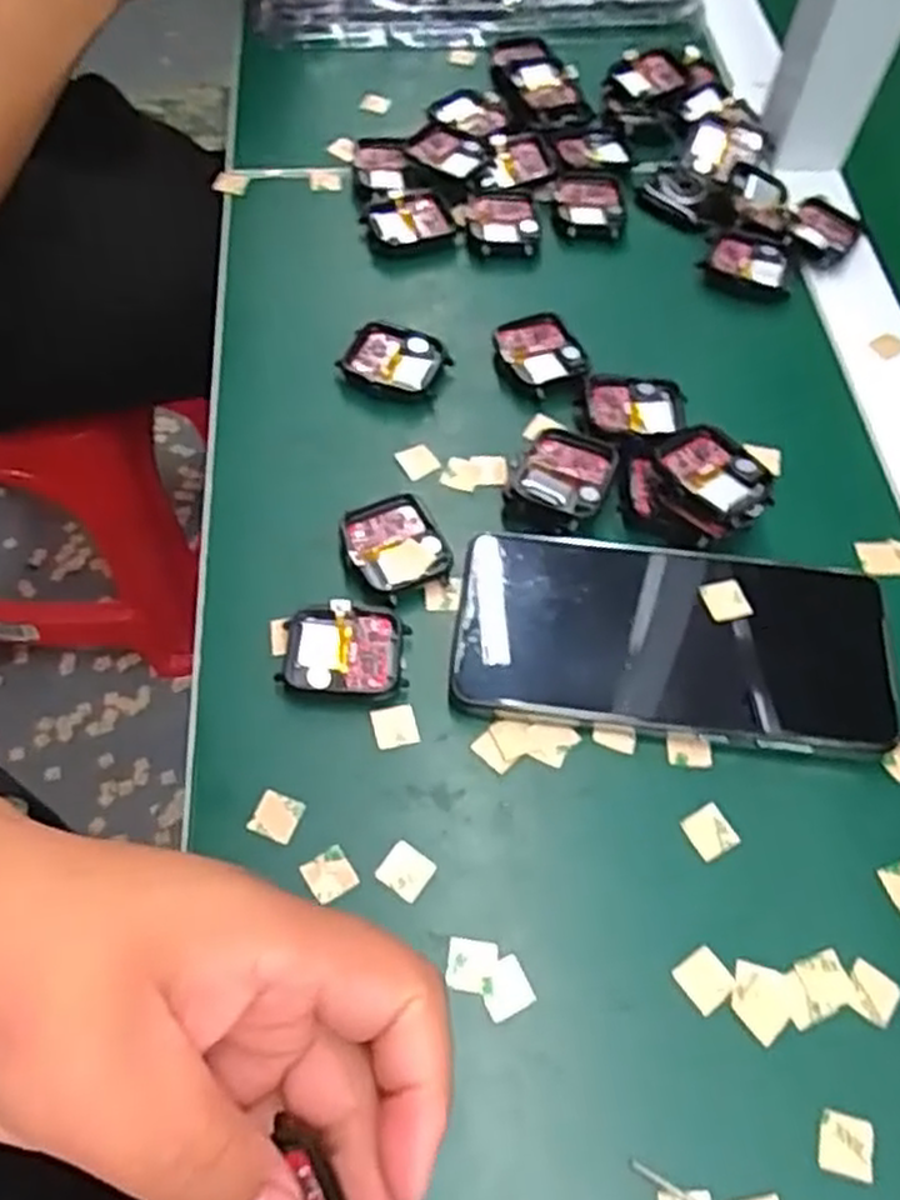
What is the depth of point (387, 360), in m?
0.42
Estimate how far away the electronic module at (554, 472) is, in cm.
38.4
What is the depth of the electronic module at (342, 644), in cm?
34.8
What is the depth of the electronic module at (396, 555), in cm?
37.4
